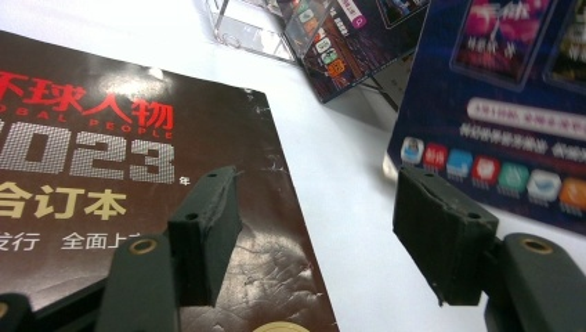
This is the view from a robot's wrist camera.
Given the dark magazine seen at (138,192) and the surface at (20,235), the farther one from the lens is the dark magazine seen at (138,192).
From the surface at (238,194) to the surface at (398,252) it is 10.3cm.
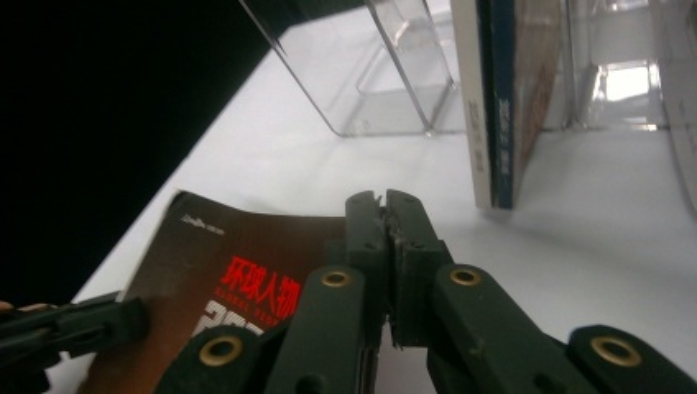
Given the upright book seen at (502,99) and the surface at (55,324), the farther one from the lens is the surface at (55,324).
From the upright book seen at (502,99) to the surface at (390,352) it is 11.2cm.
